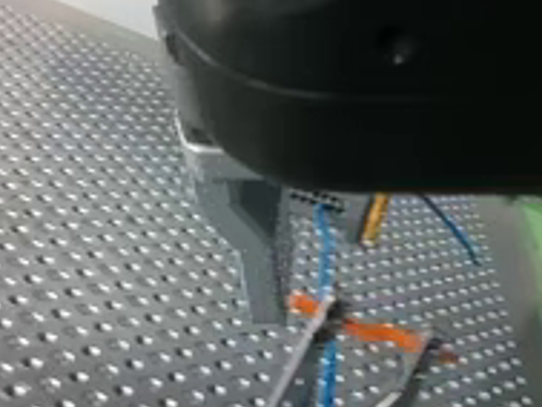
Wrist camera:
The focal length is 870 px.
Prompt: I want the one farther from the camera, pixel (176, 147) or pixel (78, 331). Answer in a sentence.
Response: I think pixel (176, 147).

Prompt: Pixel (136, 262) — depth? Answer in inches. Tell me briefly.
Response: 19.3 inches, roughly.

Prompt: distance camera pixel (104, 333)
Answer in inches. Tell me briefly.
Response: Close to 16.7 inches.

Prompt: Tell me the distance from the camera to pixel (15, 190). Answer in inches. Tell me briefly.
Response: 20.2 inches from the camera.

